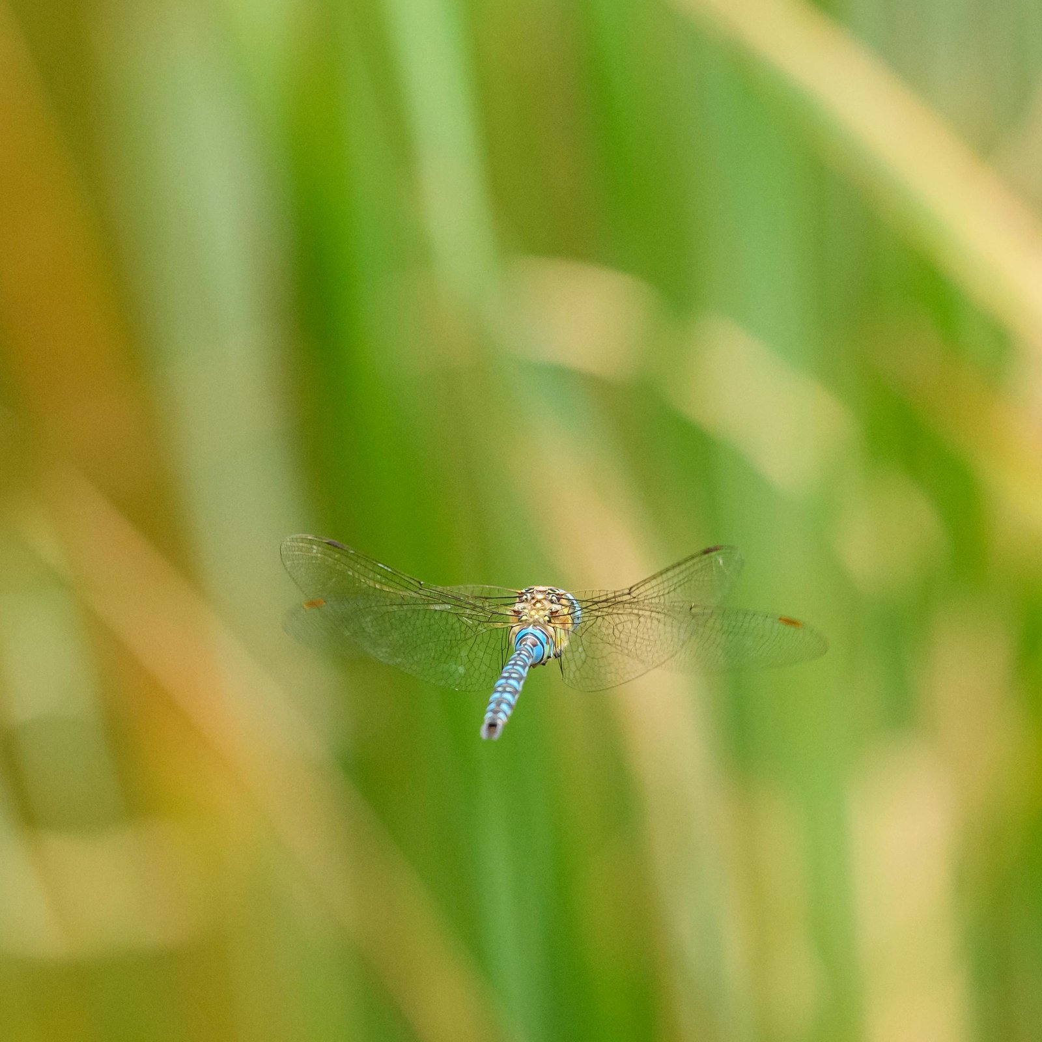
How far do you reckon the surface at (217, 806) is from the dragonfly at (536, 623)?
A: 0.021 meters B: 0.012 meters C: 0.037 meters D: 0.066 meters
D
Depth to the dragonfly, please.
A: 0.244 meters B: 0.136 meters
A
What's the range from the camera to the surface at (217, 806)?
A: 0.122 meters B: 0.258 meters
B
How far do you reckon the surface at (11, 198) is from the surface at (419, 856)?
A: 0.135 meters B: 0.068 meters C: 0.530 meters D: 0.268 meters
A
